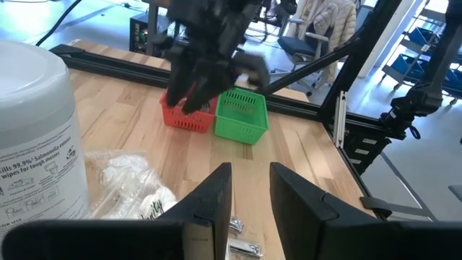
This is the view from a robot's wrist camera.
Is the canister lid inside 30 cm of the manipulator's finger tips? Yes.
